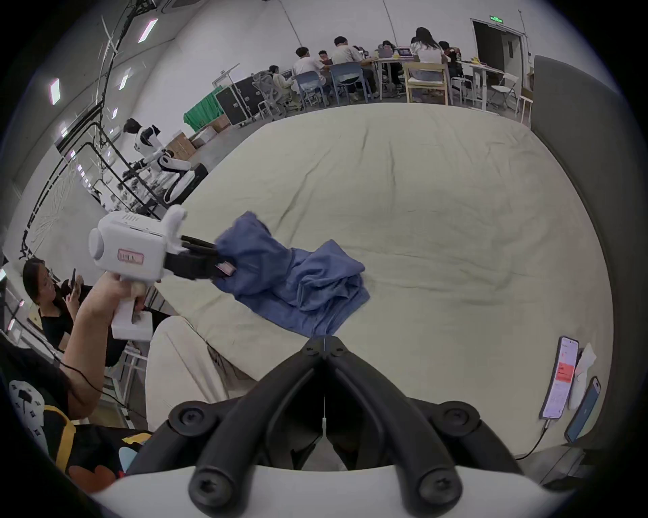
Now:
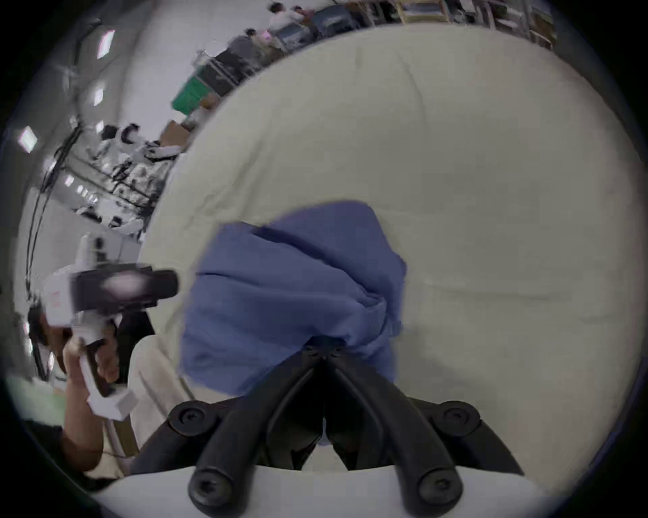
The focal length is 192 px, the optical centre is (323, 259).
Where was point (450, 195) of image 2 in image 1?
[399, 253]
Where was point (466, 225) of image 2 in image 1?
[404, 265]
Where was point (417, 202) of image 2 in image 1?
[385, 255]
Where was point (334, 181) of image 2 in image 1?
[351, 242]
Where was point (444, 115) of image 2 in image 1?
[407, 214]
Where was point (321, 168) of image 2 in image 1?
[345, 235]
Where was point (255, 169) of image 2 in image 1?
[304, 225]
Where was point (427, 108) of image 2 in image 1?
[399, 209]
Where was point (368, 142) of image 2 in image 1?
[368, 226]
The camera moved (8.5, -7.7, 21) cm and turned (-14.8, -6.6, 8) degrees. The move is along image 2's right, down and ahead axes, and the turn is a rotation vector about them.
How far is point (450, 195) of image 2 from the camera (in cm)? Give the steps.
Same point in image 1: (399, 253)
Lens distortion: too large to triangulate
Estimated depth: about 12.8 cm
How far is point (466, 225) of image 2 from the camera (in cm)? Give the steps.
Same point in image 1: (404, 265)
Lens distortion: too large to triangulate
Estimated depth: about 11.8 cm
